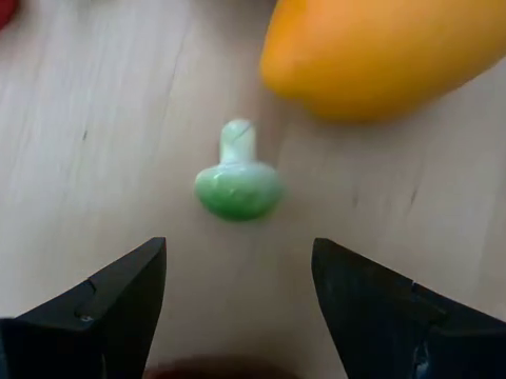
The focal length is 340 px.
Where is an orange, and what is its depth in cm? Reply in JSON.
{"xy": [389, 47], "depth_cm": 8.7}
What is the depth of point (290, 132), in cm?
13.2
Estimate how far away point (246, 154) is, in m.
0.122
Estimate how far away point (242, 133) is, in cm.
12.4
